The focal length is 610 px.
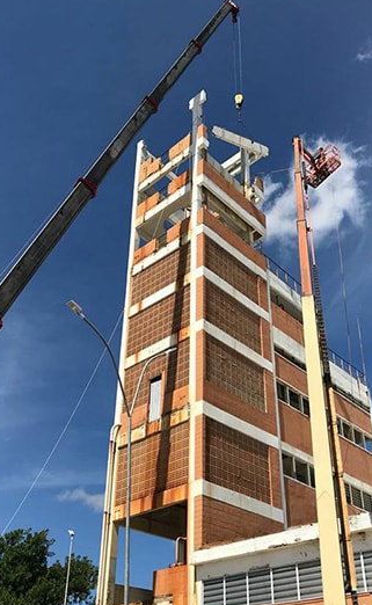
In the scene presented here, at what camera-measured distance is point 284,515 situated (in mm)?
31037

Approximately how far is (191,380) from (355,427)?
62.2 feet

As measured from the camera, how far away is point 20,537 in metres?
56.4

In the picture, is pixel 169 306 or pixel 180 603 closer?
pixel 180 603

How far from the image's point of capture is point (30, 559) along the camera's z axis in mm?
55101

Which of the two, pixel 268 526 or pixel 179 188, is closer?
pixel 268 526

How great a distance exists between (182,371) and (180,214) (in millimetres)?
14244

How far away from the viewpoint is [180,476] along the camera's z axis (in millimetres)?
27769

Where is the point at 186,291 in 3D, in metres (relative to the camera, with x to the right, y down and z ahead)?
(0.00, -0.60, 33.26)

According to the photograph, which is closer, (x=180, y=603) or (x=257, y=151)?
(x=180, y=603)

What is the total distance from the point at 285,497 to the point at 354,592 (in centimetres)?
1427

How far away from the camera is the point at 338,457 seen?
20.0 m

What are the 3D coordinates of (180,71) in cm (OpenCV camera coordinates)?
(-34, -1372, 3629)

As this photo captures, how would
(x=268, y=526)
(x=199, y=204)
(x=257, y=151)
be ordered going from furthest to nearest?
(x=257, y=151)
(x=199, y=204)
(x=268, y=526)

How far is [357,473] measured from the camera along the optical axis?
40.5m

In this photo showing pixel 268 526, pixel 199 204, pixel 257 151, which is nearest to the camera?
pixel 268 526

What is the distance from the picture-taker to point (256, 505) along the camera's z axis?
1155 inches

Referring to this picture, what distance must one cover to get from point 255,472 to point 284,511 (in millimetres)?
2894

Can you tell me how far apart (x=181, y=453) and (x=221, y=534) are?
3.98 meters

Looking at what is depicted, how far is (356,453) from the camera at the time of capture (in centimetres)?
4151

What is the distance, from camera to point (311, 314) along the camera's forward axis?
873 inches

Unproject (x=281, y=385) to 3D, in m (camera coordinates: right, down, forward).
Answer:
(5.71, 4.98, 36.66)

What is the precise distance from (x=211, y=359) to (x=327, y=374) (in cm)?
983
